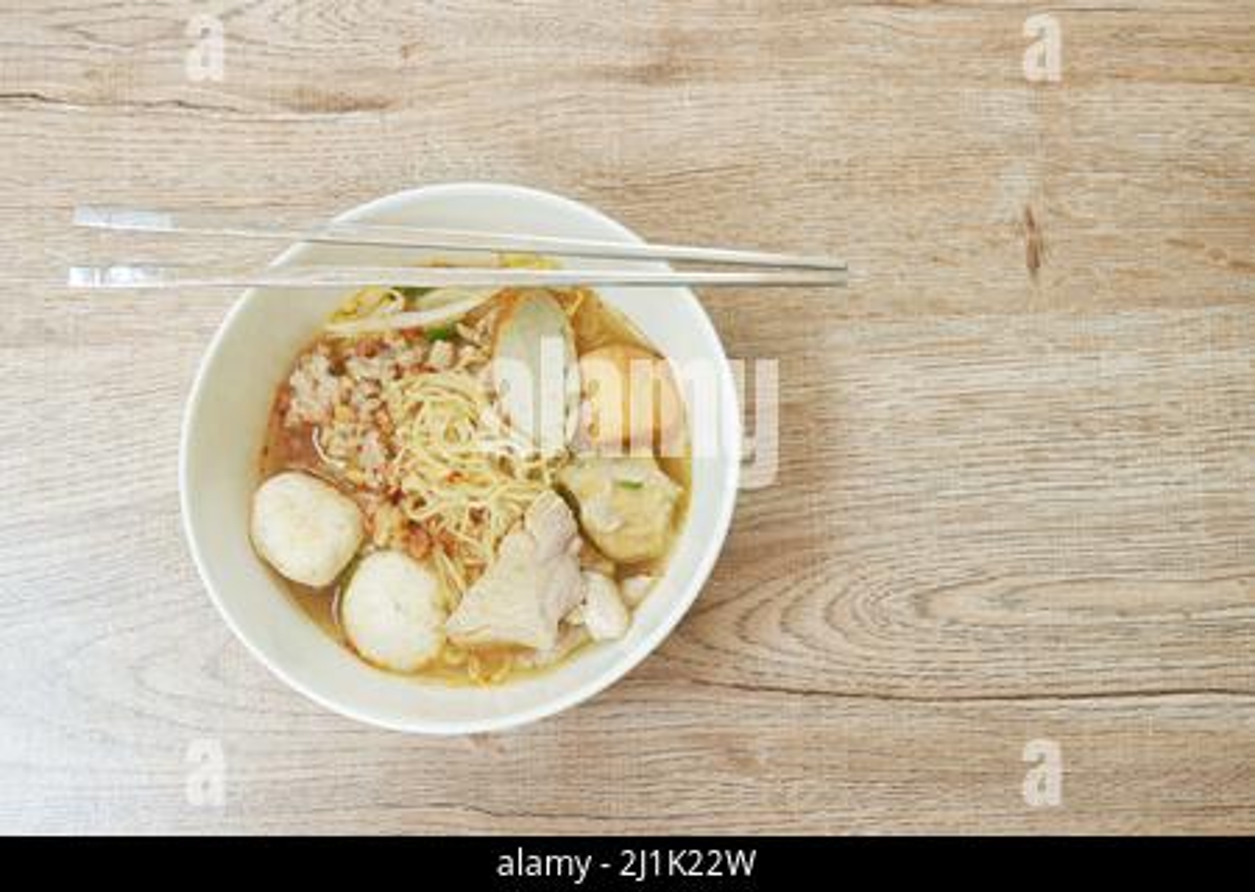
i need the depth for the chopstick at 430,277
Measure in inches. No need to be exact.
25 inches

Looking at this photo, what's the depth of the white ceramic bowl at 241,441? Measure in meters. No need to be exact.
0.66 meters

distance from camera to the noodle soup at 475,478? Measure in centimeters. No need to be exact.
66 centimeters

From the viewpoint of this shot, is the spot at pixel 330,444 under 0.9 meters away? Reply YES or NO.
YES

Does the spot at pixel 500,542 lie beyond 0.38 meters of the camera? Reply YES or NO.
YES

